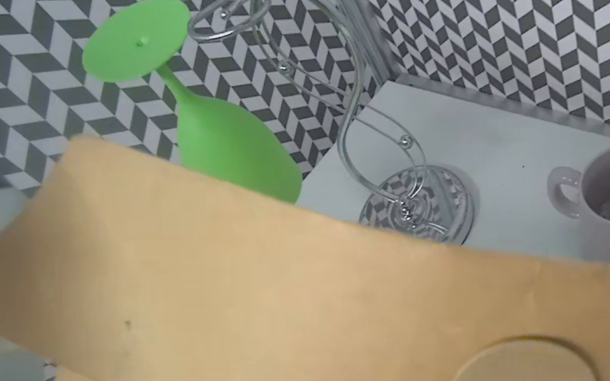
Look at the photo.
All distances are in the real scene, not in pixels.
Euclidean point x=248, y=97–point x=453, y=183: 30.3 centimetres
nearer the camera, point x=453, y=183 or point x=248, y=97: Point x=453, y=183
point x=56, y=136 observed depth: 63.5 centimetres
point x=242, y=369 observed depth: 9.0 centimetres
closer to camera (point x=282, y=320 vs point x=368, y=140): Point x=282, y=320
